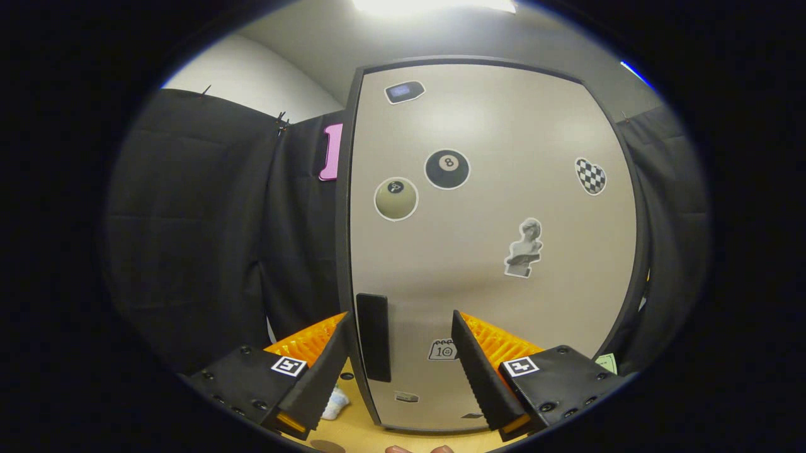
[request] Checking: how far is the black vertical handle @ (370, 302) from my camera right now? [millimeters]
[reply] 184mm
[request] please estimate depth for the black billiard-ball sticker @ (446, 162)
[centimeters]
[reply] 19.3cm
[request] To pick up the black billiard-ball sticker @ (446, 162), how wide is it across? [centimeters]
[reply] 4.7cm
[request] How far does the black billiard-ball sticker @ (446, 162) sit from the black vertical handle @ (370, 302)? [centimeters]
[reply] 17.8cm
